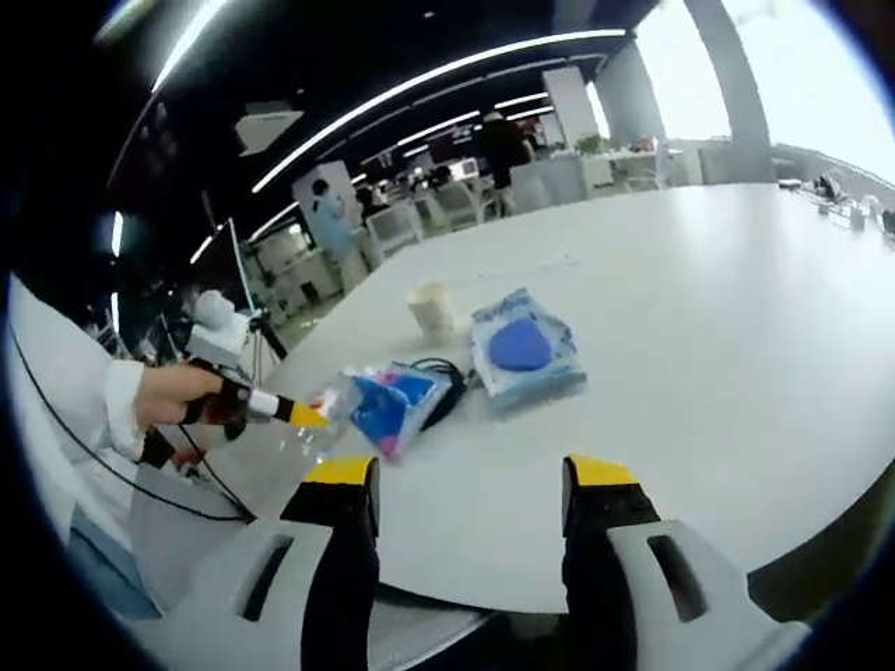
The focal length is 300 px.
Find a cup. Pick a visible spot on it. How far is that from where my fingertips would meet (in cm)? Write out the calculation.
Where the fingertips would meet: pixel (489, 446), depth ≈ 12.8 cm
Cup: pixel (427, 301), depth ≈ 42.5 cm
Forward = object depth - fingertip depth = 42.5 - 12.8 = 29.7 cm
Right of the fingertips ≈ -6.6 cm
Down from the fingertips ≈ -9.0 cm
Total distance = √(forward² + right² + down²) = √(29.7² + (-6.6)² + (-9.0)²) = 31.7 cm
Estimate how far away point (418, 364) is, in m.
0.443
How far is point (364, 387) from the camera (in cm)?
36.4
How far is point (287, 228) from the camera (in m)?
4.461
